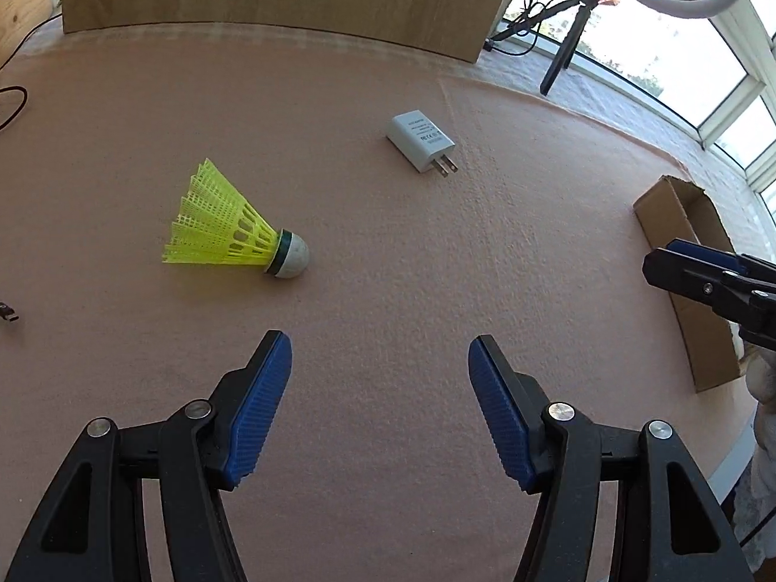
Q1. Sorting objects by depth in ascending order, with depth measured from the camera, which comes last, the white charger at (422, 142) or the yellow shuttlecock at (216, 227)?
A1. the white charger

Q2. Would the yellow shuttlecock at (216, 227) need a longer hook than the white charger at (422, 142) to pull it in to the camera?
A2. no

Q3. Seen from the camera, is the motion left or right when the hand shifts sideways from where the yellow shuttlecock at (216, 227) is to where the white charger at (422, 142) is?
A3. right

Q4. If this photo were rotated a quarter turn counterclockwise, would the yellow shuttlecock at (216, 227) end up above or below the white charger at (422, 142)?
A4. below

